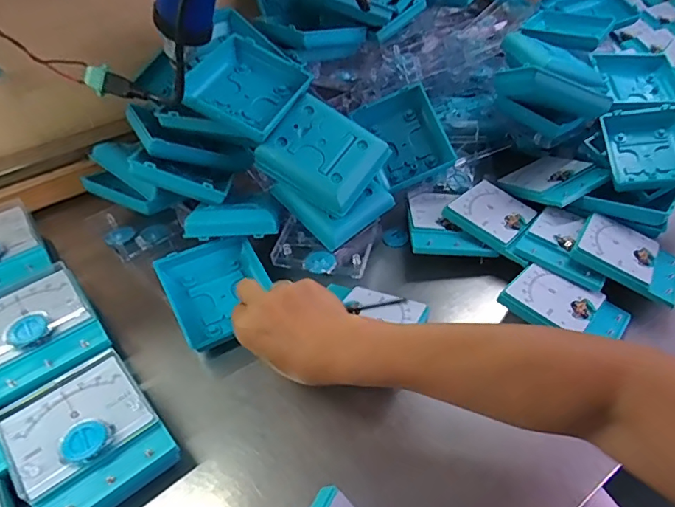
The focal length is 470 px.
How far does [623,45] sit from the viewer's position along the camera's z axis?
797 mm

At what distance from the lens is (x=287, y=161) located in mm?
501

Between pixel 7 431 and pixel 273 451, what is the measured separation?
0.205 metres

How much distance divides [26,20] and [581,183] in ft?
2.136

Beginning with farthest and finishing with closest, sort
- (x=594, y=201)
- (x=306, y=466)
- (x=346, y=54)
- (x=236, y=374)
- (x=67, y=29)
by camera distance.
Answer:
(x=346, y=54) → (x=67, y=29) → (x=594, y=201) → (x=236, y=374) → (x=306, y=466)

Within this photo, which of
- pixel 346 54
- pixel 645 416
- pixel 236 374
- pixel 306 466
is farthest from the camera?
pixel 346 54

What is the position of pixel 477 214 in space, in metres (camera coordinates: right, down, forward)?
(0.159, -0.043, 0.519)

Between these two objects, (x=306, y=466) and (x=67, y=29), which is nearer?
(x=306, y=466)

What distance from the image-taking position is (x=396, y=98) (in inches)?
22.99

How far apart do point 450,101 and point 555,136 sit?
0.596ft

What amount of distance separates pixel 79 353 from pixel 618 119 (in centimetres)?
63.3

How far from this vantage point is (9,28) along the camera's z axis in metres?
0.593

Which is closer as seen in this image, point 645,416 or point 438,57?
point 645,416

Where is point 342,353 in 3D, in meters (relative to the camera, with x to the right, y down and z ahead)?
(0.005, 0.075, 0.352)

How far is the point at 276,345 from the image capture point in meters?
0.370

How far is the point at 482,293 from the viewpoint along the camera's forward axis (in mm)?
494

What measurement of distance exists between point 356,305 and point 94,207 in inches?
14.40

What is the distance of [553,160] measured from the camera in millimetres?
621

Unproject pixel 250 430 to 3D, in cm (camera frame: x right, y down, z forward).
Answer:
(-7.5, 15.6, 41.9)

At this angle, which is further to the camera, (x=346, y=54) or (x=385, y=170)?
(x=346, y=54)

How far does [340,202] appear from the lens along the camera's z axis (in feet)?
1.613

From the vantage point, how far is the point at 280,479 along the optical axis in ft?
1.255

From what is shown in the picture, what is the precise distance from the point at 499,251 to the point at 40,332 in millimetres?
448
